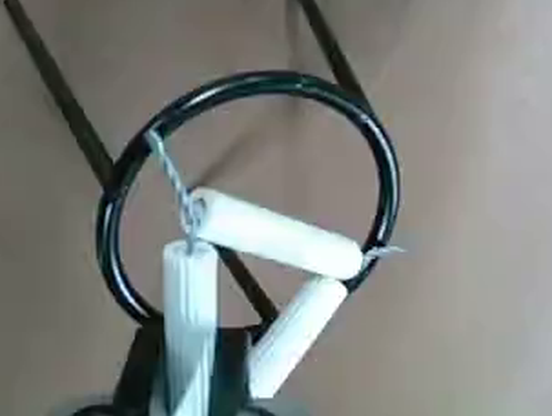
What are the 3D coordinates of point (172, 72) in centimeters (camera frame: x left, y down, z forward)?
(4.3, -5.6, 28.4)

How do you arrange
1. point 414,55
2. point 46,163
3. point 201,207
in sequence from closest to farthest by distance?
1. point 201,207
2. point 46,163
3. point 414,55

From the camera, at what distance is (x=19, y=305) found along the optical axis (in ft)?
1.041

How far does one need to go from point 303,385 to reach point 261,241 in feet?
0.894

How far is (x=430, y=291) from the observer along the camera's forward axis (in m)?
0.403

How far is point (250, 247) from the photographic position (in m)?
0.150

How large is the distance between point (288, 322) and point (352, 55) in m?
0.172

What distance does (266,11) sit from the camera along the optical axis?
11.21 inches

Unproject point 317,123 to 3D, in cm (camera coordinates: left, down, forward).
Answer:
(-1.9, -3.9, 32.1)

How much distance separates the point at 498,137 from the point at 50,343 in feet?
0.793

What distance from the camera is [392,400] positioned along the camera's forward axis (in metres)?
0.440

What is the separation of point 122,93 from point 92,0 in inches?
1.59

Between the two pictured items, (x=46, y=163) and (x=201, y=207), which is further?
(x=46, y=163)

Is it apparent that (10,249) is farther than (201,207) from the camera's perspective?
Yes

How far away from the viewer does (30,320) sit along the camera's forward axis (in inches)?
12.72

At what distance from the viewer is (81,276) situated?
1.051 ft

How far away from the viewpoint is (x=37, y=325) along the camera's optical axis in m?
0.326

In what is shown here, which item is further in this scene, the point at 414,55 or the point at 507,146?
the point at 507,146

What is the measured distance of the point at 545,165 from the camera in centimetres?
38.3

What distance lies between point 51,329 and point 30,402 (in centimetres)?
4.5

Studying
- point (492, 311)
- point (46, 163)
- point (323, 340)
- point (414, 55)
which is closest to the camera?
point (46, 163)

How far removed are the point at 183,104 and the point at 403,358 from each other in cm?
30.2

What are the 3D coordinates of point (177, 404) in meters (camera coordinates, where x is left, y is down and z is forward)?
(0.021, 0.041, 0.151)
